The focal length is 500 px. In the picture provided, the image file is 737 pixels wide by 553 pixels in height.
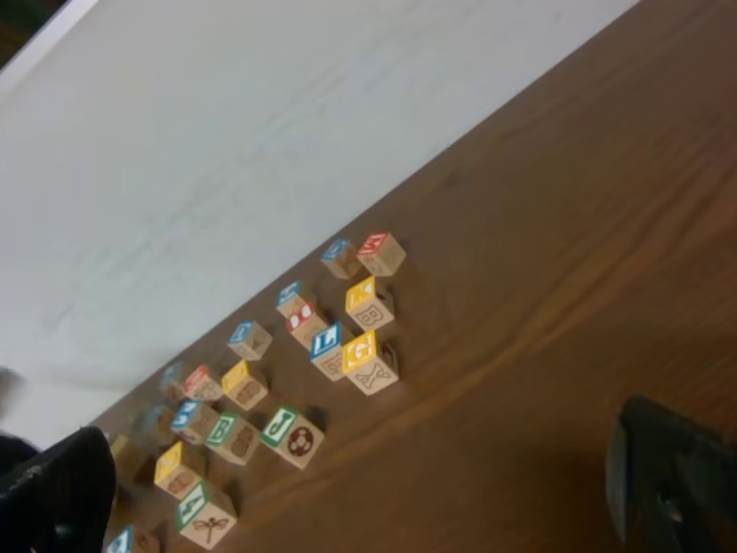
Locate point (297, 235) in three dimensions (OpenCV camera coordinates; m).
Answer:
(-0.089, -0.051, 0.619)

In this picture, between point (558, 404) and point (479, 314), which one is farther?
point (479, 314)

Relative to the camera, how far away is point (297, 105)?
543 mm

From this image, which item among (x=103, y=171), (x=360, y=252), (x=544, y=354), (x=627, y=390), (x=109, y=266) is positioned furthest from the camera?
(x=109, y=266)

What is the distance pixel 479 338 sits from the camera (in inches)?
13.44

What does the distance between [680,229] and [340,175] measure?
37.2 centimetres

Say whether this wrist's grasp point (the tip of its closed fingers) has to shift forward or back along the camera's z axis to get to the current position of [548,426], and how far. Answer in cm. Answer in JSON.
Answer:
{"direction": "forward", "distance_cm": 17.1}

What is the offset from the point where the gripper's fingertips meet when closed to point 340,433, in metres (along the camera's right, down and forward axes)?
(-0.016, 0.079, 0.264)

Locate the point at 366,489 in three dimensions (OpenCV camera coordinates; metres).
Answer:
(-0.002, 0.132, 0.310)

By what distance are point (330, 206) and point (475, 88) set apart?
213 millimetres

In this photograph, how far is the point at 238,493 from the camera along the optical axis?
38.1cm

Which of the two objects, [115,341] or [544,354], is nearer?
[544,354]

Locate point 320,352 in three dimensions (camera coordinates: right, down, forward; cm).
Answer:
(-3.9, 6.1, 39.7)

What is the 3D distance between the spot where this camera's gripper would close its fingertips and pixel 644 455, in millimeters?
52

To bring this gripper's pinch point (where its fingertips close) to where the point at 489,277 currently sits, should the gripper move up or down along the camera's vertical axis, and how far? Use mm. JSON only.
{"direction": "up", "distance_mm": 34}

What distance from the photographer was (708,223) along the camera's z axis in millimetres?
294

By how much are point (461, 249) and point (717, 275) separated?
194 millimetres

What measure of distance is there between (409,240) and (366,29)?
0.226m

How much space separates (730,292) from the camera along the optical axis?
257mm

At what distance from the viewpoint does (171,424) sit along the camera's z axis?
515 mm

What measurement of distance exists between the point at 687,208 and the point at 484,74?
0.312m

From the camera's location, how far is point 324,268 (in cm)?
57.0

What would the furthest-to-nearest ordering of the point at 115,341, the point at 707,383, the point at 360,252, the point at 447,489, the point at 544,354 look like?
1. the point at 115,341
2. the point at 360,252
3. the point at 544,354
4. the point at 447,489
5. the point at 707,383

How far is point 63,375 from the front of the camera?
0.671 m

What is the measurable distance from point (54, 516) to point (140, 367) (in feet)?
2.194

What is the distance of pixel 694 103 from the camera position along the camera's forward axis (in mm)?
376

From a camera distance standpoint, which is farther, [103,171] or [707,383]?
[103,171]
